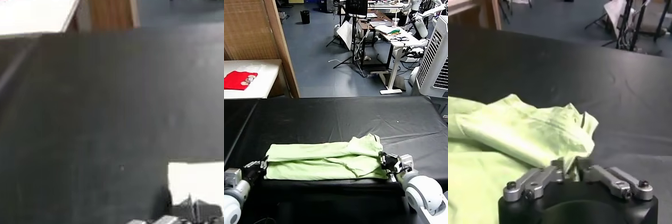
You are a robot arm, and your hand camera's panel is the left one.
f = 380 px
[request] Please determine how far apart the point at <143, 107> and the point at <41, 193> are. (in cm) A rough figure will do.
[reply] It comes to 15 centimetres.
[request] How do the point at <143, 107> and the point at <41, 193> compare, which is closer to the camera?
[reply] That's the point at <41, 193>.
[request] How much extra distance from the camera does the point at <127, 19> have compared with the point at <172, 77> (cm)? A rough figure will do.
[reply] The point at <127, 19> sits 62 centimetres further back.
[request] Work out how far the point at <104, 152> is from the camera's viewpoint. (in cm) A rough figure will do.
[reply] It's roughly 38 centimetres from the lens.
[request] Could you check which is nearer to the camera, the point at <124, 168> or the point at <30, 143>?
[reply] The point at <124, 168> is closer.
